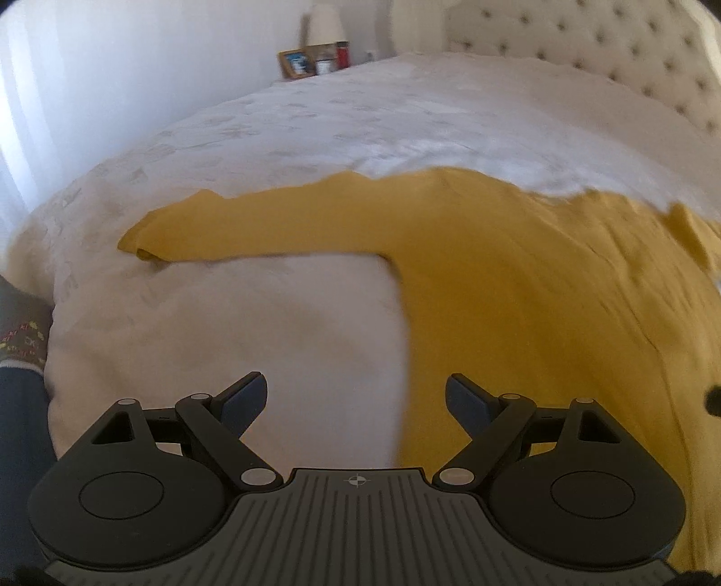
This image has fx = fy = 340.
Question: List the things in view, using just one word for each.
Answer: Garment, bed, headboard, lamp, frame, gripper

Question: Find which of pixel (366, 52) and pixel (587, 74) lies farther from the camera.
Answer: pixel (366, 52)

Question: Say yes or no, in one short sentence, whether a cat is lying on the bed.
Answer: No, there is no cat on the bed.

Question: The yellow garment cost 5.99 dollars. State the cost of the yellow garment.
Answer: 5.99 dollars

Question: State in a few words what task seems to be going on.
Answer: Handling clothing on a bed

